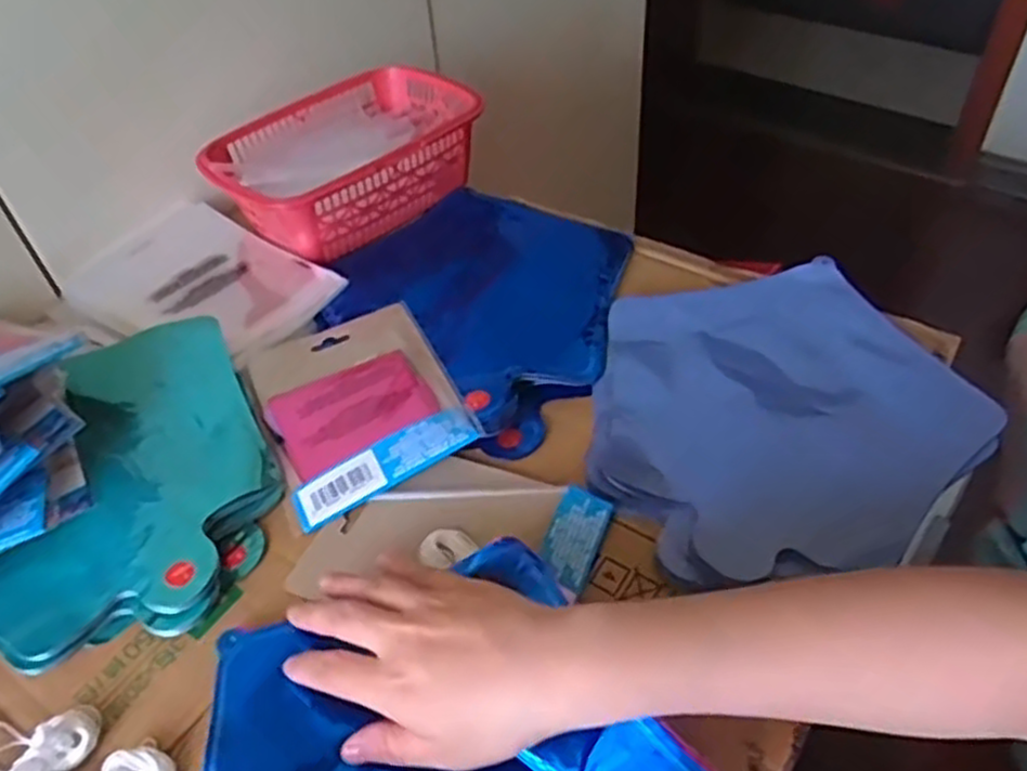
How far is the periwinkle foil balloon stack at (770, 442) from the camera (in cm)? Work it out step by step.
Opposite edges: (593, 421), (1004, 421)
Real span ~ 25.4 cm
Span in pixels = 1004 - 593 = 411 px
Focal length ~ 810 px
Distance from the camera = focal length * real span / span in pixels = 810 * 25.4 / 411 = 50.1 cm
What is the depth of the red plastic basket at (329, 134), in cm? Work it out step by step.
Opposite edges: (242, 214), (483, 102)
Real span ~ 22.1 cm
Span in pixels = sqrt((483 - 242)**2 + (214 - 102)**2) = 266 px
Distance from the camera = focal length * real span / span in pixels = 810 * 22.1 / 266 = 67.3 cm
